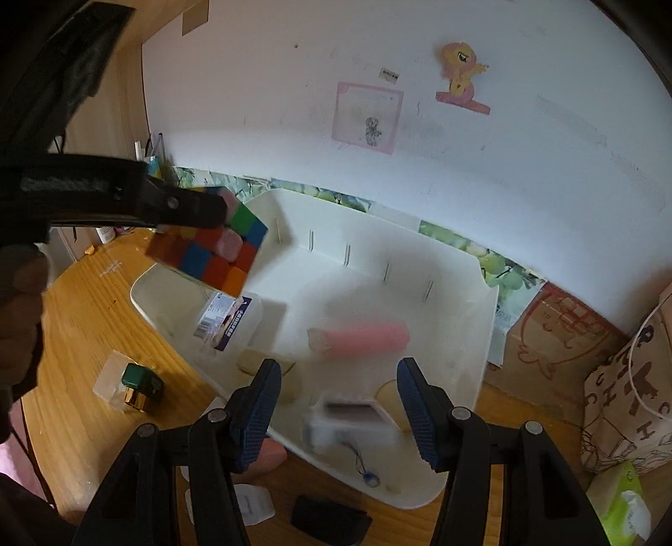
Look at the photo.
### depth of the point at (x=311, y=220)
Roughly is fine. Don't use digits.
Thirteen inches

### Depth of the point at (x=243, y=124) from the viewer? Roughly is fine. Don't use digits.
Eleven inches

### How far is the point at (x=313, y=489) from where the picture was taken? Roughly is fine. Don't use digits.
Seven inches

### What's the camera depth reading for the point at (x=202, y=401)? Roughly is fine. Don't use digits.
Nine inches

